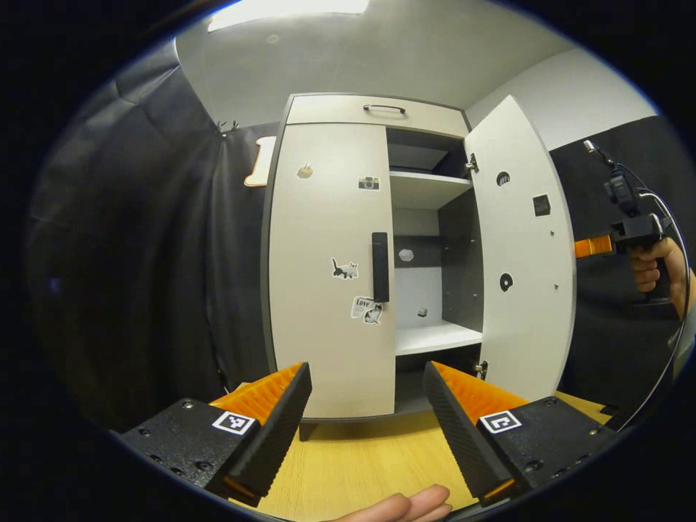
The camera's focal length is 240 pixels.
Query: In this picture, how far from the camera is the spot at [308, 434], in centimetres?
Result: approx. 46.7 centimetres
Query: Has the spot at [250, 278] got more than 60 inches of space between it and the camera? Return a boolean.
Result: false
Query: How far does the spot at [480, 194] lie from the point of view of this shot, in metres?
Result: approx. 0.472 metres
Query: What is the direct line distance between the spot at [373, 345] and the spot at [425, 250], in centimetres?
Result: approx. 46.9 centimetres
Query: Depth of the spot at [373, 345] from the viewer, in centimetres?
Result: approx. 45.2 centimetres
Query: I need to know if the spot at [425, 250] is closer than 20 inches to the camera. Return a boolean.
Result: false
